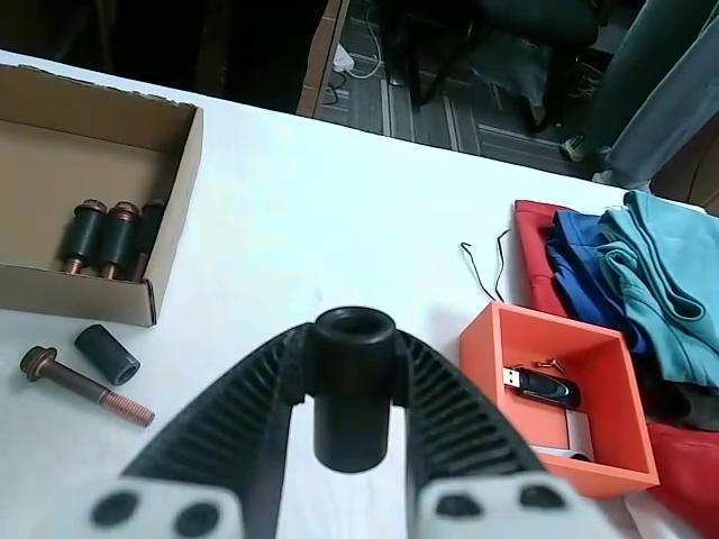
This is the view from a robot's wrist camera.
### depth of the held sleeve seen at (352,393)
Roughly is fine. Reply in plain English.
Along the camera's viewing axis, the held sleeve seen at (352,393) is 13cm out.

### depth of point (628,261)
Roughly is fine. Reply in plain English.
Along the camera's viewing axis, point (628,261) is 38cm out.

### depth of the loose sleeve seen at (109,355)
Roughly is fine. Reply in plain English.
Along the camera's viewing axis, the loose sleeve seen at (109,355) is 28cm out.

